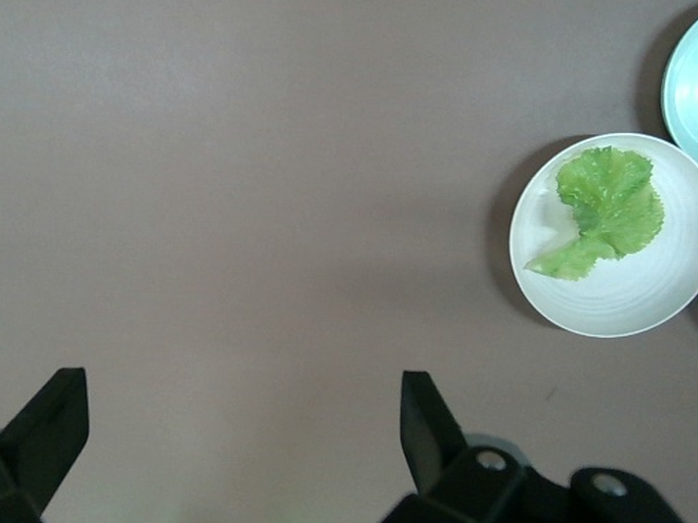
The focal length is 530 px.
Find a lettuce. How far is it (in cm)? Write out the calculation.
Pixel: (606, 187)
Opposite edges: (584, 276), (625, 151)
Size in pixels = √((625 − 584)² + (276 − 151)²) = 132 px
Physical size ≈ 14.3 cm
Depth = focal length × physical size ÷ size in pixels = 530 × 14.3 ÷ 132 = 57.4 cm
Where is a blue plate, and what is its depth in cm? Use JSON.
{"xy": [689, 70], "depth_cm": 55.8}
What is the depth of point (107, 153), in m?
0.599
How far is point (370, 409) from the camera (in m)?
0.633
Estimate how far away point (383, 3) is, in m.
0.568
